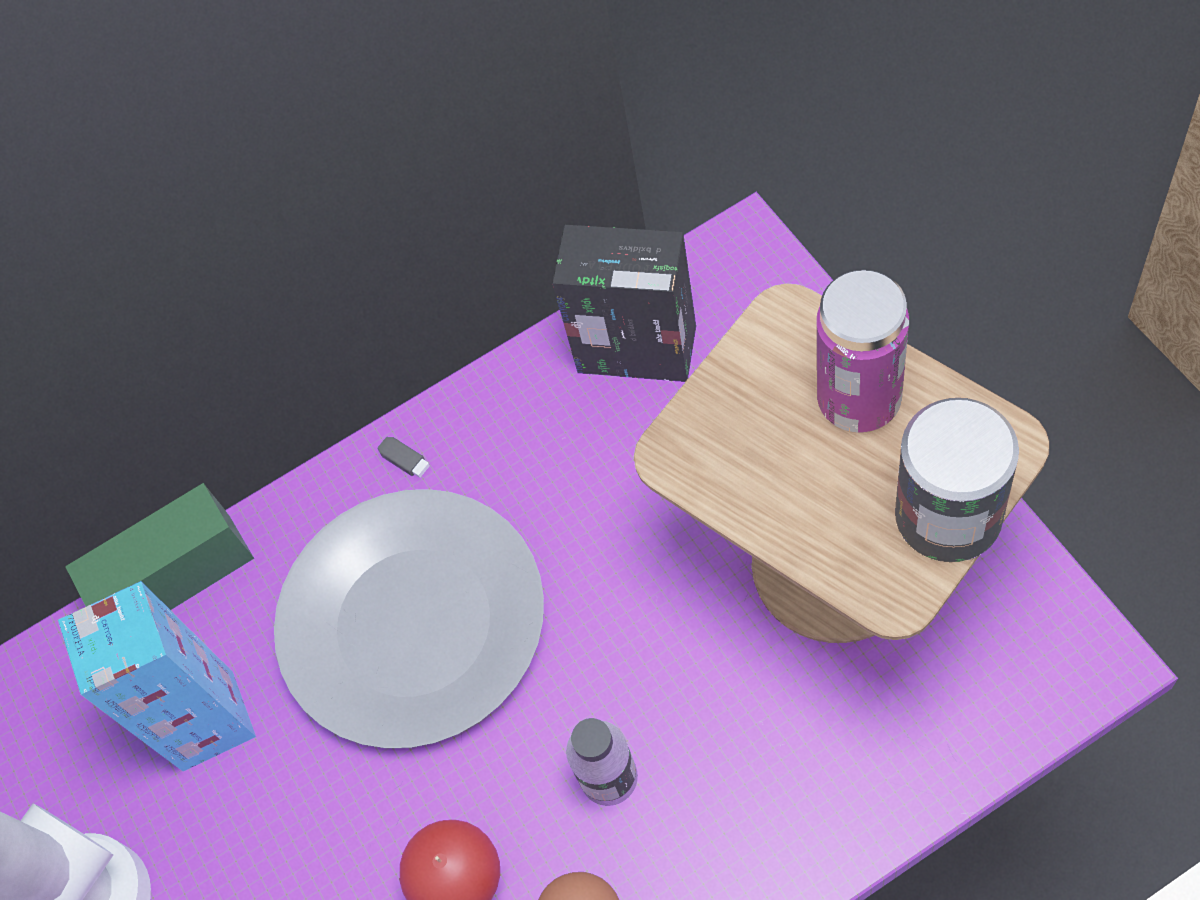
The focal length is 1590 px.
The picture puts the point at x=1087, y=556 at a depth of 2.22 meters.
The jar at x=861, y=350 has a depth from the camera of 1.05 meters.
In camera coordinates, the plate at x=408, y=618 has a depth of 1.36 meters.
Looking at the point at x=973, y=372 and the box at x=626, y=301, what sits nearer the lens is the box at x=626, y=301.
The point at x=718, y=332 is at a depth of 1.46 meters.
The plate at x=408, y=618 lies at a distance from the jar at x=861, y=350 of about 0.51 meters.
